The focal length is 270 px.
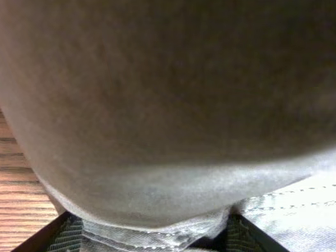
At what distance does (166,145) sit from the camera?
74 millimetres

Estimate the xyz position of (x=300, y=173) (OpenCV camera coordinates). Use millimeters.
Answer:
(42, 15, 86)

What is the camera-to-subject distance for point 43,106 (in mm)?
67

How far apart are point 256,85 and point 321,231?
7.6 centimetres

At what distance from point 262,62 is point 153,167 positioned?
0.132ft

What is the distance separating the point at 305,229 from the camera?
106 millimetres

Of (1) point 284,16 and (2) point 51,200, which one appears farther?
(2) point 51,200

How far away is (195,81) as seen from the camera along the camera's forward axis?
2.54 inches

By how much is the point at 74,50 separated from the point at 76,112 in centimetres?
1.7

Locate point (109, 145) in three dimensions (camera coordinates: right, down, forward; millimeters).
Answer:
(-16, 5, 73)

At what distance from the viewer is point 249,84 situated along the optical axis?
0.07 metres

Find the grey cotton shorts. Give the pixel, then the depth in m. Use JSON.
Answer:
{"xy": [204, 89], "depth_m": 0.066}

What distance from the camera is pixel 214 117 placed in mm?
70

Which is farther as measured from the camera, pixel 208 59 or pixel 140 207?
pixel 140 207

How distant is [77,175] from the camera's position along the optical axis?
0.08 meters

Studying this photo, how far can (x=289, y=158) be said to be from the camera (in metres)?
0.08

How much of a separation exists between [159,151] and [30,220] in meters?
0.06
